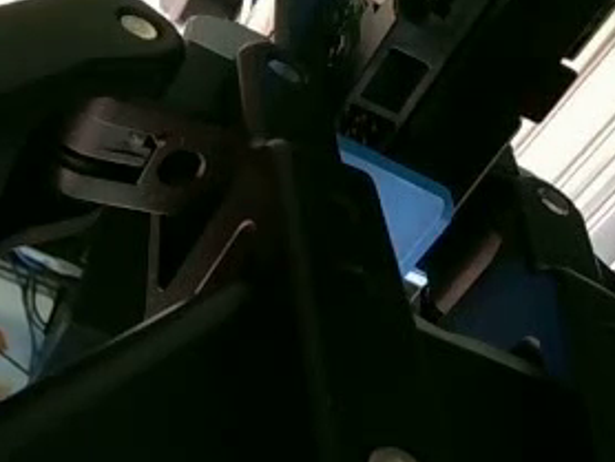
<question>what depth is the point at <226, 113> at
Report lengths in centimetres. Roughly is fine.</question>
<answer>approximately 11 cm</answer>
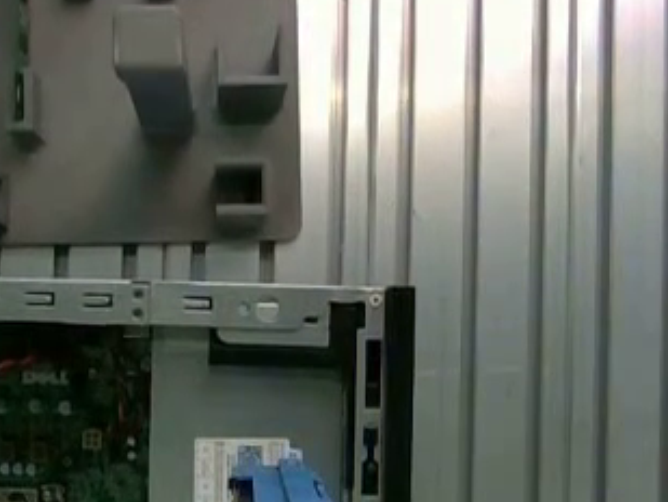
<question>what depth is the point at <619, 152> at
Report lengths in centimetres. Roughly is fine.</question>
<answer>approximately 53 cm</answer>
